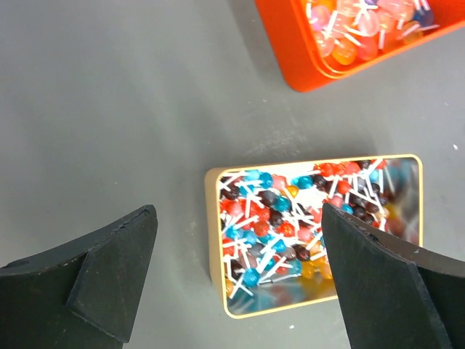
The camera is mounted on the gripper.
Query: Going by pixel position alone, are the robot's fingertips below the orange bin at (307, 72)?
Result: Yes.
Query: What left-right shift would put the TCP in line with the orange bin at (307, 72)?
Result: Right: 6 cm.
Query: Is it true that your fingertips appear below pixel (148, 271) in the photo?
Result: No.
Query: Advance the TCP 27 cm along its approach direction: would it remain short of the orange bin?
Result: No.
